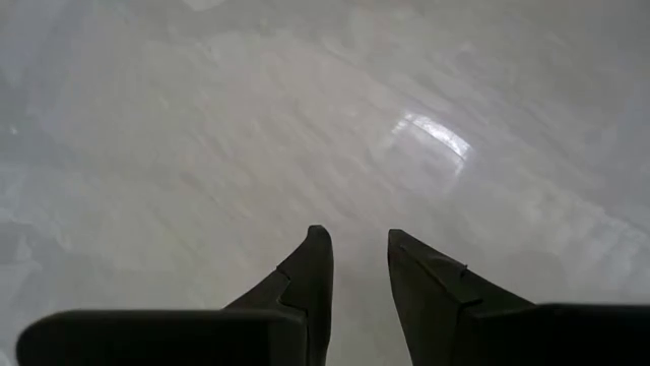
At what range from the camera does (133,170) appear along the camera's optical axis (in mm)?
204

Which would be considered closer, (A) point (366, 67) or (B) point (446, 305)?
(B) point (446, 305)

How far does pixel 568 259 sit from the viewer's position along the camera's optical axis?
0.137m

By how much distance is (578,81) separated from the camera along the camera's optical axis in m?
0.145

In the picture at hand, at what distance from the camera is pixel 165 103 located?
204mm

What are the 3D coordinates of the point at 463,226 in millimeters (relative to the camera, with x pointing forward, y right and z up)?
(151, 63, -20)

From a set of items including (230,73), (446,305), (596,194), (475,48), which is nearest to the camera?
(446,305)

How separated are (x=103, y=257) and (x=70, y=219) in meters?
0.038

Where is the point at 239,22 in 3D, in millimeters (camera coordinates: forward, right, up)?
(200, -56, 100)

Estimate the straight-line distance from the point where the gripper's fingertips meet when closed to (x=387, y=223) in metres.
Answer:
0.055

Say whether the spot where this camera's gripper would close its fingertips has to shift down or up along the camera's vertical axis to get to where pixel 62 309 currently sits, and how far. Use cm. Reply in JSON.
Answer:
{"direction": "down", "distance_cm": 6.1}

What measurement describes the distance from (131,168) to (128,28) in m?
0.099

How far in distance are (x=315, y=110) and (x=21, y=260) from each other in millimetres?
226

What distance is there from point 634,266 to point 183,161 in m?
0.226

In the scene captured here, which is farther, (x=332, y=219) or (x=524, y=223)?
(x=332, y=219)

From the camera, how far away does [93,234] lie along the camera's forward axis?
0.676ft

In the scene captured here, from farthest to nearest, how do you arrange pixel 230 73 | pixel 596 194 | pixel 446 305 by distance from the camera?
pixel 230 73, pixel 596 194, pixel 446 305

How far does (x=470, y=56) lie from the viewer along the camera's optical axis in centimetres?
16.1

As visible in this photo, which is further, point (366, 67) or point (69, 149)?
point (69, 149)

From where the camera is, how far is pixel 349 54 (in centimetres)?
18.0

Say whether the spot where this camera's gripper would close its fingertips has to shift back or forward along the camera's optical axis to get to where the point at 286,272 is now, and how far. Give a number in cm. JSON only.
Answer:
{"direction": "back", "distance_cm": 3.8}

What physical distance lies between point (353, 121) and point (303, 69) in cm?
4.4

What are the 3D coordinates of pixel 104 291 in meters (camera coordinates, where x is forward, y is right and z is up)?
(0.199, -0.139, -0.066)

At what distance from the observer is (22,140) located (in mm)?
232

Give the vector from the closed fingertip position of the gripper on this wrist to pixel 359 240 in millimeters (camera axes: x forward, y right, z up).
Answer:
(55, 4, -10)

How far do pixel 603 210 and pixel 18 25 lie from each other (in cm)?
39.4

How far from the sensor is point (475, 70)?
6.26 inches
